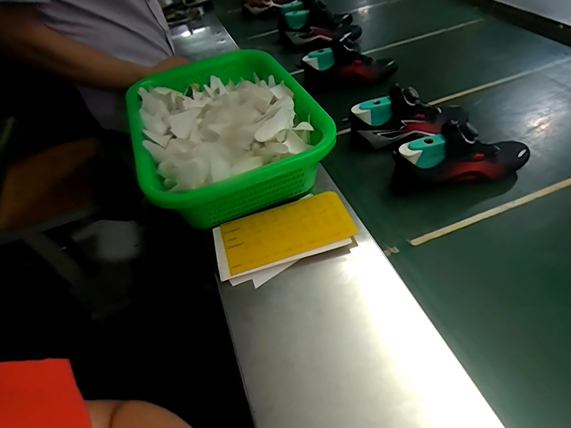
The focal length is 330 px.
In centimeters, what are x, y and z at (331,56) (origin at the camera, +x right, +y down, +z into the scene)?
(11.0, -38.0, 78.9)

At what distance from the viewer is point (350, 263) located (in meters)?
0.46

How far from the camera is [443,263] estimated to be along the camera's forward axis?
0.49m

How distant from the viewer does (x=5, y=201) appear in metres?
0.91

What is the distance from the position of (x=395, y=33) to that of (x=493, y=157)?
999mm

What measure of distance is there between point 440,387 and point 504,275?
0.699ft

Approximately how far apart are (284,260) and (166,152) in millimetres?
246

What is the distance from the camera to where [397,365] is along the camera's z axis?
0.38 meters

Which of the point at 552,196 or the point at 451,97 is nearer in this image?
the point at 552,196

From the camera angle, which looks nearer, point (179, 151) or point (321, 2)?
point (179, 151)

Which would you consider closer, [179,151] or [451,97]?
[179,151]

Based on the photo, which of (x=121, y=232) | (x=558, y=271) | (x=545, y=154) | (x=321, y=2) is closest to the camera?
(x=558, y=271)

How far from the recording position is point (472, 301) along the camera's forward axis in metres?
0.46

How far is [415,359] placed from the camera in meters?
0.38

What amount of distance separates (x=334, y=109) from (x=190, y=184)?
54.0 centimetres

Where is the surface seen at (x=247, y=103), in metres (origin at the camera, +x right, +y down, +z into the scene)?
(-0.064, -0.186, 0.551)

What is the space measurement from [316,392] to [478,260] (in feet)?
1.01

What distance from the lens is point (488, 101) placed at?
2.368 feet

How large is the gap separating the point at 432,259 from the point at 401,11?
45.28 inches

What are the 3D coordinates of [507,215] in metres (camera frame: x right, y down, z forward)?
(0.353, 0.002, 0.521)

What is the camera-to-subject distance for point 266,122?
1.738 ft

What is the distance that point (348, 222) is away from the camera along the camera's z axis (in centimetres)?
49.1

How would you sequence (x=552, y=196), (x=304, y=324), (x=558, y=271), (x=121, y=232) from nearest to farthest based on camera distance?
(x=304, y=324) < (x=558, y=271) < (x=552, y=196) < (x=121, y=232)
